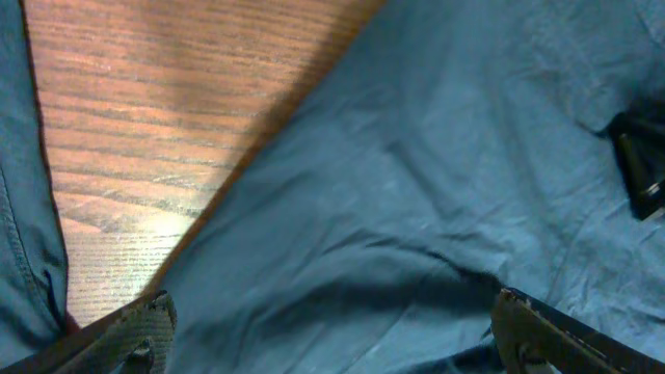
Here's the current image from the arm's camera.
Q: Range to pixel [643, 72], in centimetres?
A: ~26.8 centimetres.
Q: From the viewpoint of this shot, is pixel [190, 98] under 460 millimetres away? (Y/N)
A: Y.
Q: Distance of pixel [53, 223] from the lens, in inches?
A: ~7.0 inches.
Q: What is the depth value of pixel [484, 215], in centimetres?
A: ~25.3 centimetres.
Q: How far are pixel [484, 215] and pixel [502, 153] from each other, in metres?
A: ~0.048 metres.
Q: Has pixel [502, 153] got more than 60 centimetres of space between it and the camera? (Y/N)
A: N.
